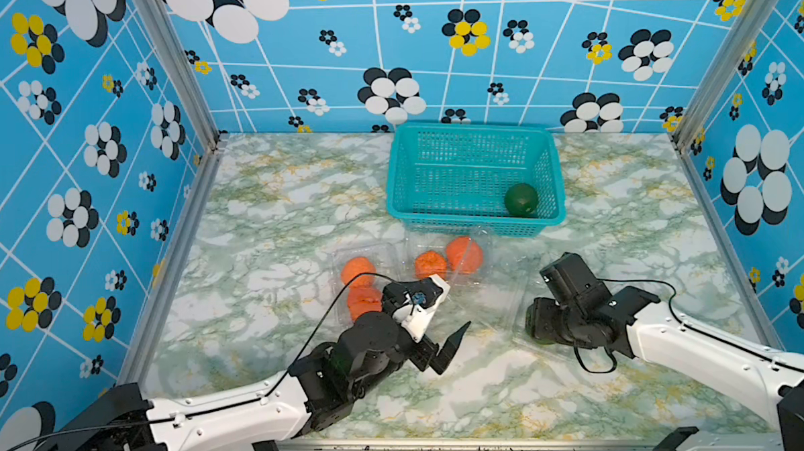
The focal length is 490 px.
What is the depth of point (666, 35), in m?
1.045
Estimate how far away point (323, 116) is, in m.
1.226
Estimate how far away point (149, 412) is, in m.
0.463
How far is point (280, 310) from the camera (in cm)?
94.1
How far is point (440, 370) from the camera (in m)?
0.725
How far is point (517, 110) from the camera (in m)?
1.221
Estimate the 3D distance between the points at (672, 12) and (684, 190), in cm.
39.6
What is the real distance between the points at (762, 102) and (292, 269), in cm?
99.9
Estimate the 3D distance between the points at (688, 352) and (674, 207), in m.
0.641
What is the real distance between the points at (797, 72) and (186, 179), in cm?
128.5
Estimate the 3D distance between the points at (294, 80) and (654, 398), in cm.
96.7
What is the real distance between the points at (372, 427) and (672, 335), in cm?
50.1
